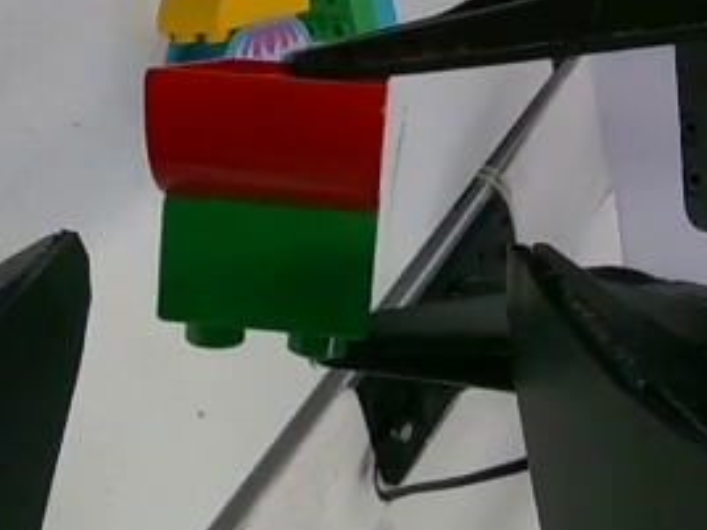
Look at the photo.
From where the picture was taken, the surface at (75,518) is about 15.7 in away.
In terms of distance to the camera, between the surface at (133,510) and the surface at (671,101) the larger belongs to the surface at (671,101).
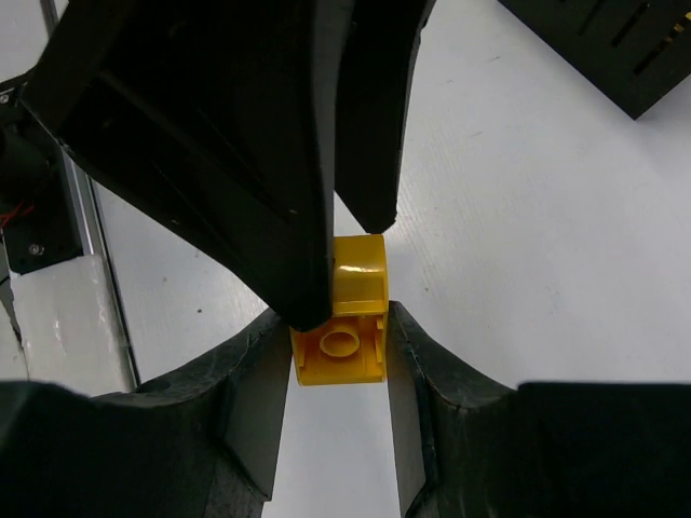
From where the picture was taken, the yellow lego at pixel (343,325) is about 5.4 in away.
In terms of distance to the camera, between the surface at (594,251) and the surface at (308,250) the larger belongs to the surface at (594,251).
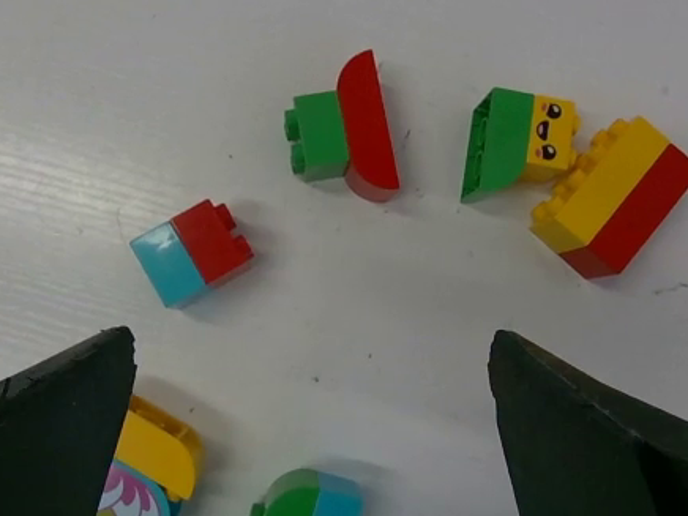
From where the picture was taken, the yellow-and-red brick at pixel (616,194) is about 10.9 in away.
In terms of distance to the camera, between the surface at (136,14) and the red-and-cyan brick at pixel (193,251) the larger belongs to the surface at (136,14).
